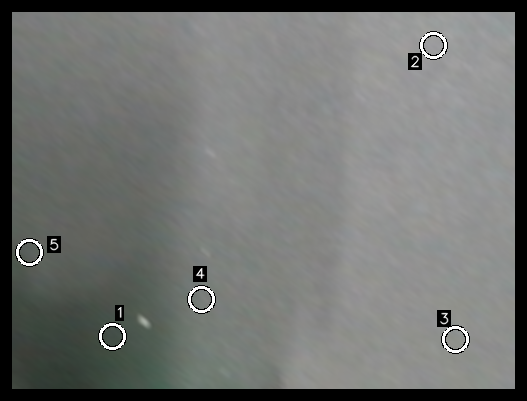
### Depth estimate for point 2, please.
156 mm

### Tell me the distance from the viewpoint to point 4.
155 mm

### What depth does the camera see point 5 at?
149 mm

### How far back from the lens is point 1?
153 mm

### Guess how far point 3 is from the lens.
162 mm

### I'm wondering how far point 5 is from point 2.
97 mm

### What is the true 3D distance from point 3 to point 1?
76 mm

